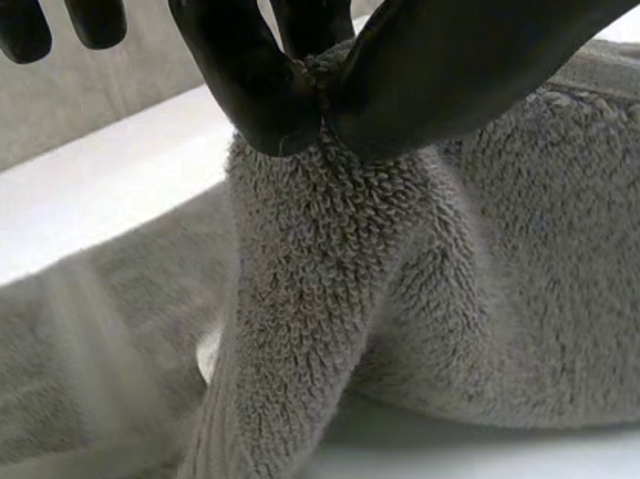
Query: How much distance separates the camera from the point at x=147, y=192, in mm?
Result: The camera is 515 millimetres from the point at x=147, y=192.
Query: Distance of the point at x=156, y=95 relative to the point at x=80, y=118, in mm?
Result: Around 97 millimetres.
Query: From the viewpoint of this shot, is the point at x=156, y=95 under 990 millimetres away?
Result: yes
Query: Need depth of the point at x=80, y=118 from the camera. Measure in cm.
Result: That's 66.2 centimetres.
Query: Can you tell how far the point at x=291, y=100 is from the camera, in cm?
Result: Around 11.0 centimetres.
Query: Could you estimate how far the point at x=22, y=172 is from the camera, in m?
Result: Approximately 0.617 metres.
